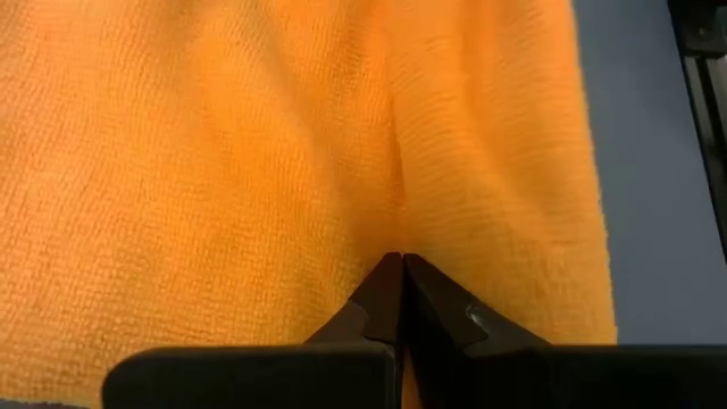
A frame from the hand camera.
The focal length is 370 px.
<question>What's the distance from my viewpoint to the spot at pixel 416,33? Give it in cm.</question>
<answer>11.8 cm.</answer>
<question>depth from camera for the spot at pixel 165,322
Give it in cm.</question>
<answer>9.8 cm.</answer>
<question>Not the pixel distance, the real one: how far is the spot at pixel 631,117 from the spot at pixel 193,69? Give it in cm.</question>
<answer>17.3 cm.</answer>
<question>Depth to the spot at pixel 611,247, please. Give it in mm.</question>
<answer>139 mm.</answer>
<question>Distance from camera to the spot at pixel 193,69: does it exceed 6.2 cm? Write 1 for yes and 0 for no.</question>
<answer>1</answer>
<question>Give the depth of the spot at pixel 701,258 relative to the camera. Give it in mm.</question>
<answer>148 mm.</answer>
